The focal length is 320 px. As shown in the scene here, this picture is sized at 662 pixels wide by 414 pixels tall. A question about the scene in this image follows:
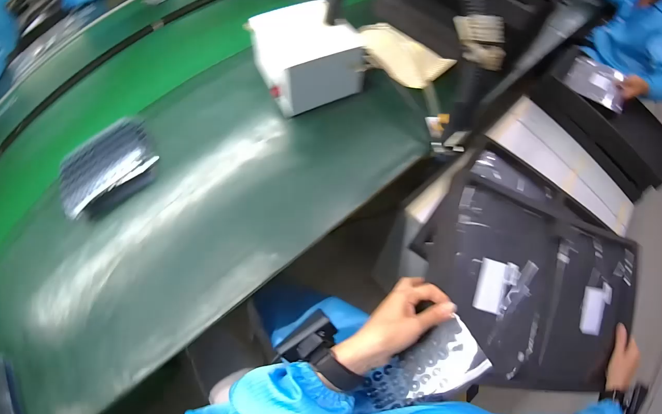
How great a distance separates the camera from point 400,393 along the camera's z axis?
33.0 cm

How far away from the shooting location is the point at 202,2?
646mm

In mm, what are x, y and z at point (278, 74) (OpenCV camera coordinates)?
(-81, -193, 438)

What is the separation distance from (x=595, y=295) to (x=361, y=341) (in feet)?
1.359

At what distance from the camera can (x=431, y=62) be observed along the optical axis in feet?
1.751

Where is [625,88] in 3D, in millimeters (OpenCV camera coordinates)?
(756, -298, 516)

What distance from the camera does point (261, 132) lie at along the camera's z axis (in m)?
0.470

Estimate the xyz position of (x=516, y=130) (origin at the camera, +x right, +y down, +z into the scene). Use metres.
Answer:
(0.420, -0.173, 0.625)

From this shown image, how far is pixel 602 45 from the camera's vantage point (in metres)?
0.782

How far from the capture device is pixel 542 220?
17.09 inches

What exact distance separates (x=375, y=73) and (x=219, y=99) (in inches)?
10.47

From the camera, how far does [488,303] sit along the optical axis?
0.390 m

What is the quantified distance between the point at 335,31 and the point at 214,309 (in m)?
0.423

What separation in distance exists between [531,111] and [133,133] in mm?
857

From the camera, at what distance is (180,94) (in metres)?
0.482

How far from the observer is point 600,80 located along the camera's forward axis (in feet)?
1.921

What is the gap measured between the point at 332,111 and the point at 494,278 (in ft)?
1.157

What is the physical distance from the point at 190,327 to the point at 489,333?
0.392 meters
